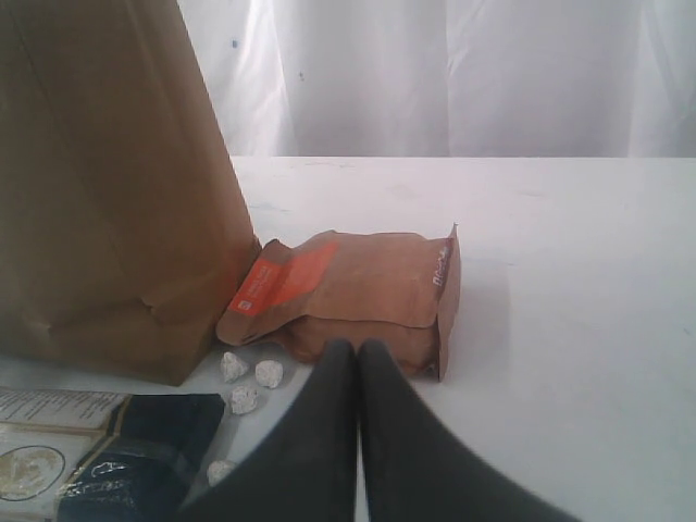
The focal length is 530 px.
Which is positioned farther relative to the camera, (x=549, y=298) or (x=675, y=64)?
(x=675, y=64)

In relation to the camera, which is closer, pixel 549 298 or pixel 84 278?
pixel 84 278

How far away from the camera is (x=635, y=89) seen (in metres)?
0.73

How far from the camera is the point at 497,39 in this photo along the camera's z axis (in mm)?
725

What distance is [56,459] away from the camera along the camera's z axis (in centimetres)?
30.4

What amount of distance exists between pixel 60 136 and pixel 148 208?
6.4 centimetres

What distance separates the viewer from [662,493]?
28.8cm

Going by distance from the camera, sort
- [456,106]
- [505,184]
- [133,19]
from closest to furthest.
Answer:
[133,19]
[505,184]
[456,106]

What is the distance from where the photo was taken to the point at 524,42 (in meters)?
0.72

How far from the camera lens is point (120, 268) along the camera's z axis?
1.146 feet

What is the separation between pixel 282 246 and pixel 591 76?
510 millimetres

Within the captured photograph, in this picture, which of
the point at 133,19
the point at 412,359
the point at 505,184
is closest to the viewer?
the point at 133,19

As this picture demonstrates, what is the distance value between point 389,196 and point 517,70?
10.90 inches

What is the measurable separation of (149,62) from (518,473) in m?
0.32

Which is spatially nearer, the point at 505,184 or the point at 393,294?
the point at 393,294

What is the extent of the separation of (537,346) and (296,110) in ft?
1.86

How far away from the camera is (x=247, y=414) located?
1.187 ft

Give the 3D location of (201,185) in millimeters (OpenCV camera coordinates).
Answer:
(-105, -37, 387)

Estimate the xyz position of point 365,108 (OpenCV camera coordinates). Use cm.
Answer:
(2.8, -19.4, 80.7)

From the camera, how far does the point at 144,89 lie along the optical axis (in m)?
0.32

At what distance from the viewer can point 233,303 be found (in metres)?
0.42

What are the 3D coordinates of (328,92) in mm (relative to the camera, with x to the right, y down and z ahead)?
(-27, -218, 810)

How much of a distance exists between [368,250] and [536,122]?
18.08 inches
